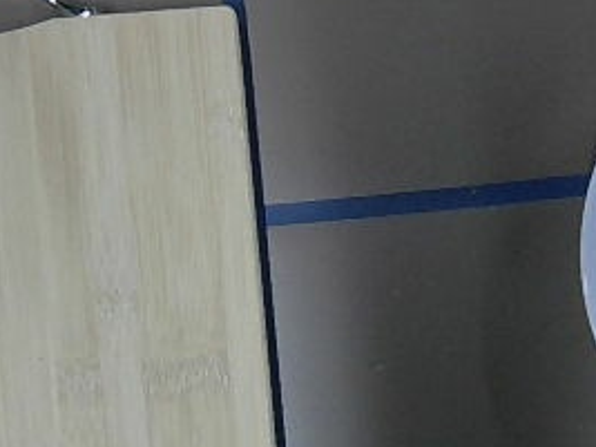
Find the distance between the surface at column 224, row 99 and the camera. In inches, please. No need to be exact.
18
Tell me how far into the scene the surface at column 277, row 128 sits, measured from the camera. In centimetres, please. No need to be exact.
47
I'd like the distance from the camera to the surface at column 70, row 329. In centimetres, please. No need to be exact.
47
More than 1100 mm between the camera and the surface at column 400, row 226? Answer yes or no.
No.
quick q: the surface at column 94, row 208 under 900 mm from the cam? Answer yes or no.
Yes.
